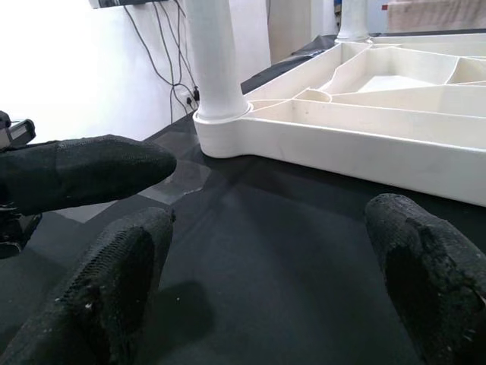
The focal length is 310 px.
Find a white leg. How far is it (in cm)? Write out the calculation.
Position in the image: (353, 30)
Endpoints: (341, 21), (367, 21)
Apparent span = 367 − 341 = 26 px
True span ≈ 3.6 cm
Distance = focal length × true span / apparent span = 310 × 3.6 / 26 = 42.9 cm
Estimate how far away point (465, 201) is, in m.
0.177
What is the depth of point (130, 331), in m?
0.070
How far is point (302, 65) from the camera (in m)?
0.365
